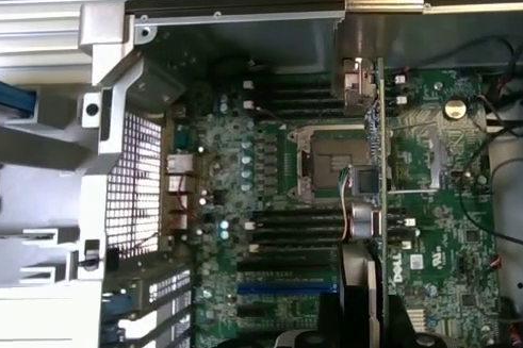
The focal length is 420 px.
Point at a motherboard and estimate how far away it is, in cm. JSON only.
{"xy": [271, 145], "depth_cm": 41.0}
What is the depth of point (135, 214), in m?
0.327
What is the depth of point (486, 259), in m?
0.388
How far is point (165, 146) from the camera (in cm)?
38.9
